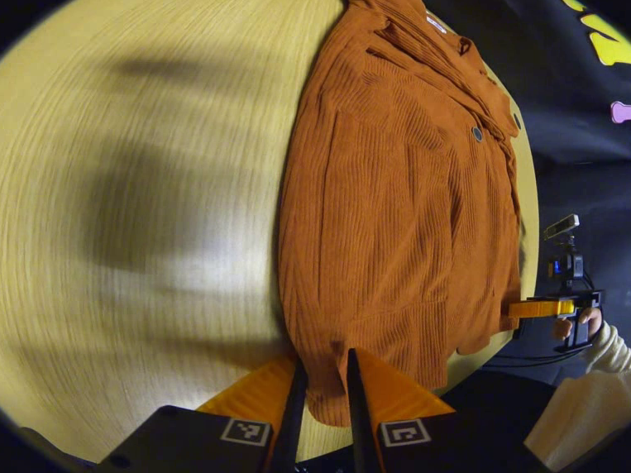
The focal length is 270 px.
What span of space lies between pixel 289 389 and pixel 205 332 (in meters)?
0.05

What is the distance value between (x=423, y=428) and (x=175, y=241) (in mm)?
133

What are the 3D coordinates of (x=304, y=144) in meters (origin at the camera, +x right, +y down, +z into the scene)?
(-0.007, -0.059, 0.141)

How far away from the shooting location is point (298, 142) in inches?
5.51

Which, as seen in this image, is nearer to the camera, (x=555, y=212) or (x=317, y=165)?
(x=317, y=165)

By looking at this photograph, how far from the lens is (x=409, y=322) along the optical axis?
7.30 inches

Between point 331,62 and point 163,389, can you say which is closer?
point 163,389

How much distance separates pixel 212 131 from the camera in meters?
0.12

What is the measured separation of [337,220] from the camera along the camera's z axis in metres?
0.15

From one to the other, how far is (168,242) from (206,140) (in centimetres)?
6.0

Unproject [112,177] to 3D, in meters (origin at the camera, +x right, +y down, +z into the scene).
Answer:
(-0.097, -0.033, 0.095)

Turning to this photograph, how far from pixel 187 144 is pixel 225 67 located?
2.44 inches

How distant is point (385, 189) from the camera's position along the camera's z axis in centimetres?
17.0

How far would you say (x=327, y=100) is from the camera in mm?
146

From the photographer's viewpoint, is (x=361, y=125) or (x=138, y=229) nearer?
(x=138, y=229)

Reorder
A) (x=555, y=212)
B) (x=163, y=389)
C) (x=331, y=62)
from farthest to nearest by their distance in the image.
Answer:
(x=555, y=212) → (x=331, y=62) → (x=163, y=389)

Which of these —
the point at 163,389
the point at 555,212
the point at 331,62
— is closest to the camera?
the point at 163,389

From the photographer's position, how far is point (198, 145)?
11.7 centimetres

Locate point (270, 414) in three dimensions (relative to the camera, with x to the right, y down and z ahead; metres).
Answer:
(-0.018, 0.072, 0.074)

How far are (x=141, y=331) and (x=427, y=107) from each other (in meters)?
0.28

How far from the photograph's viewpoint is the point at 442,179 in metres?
0.20

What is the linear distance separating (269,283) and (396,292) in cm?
9.1

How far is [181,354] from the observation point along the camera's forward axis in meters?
0.11
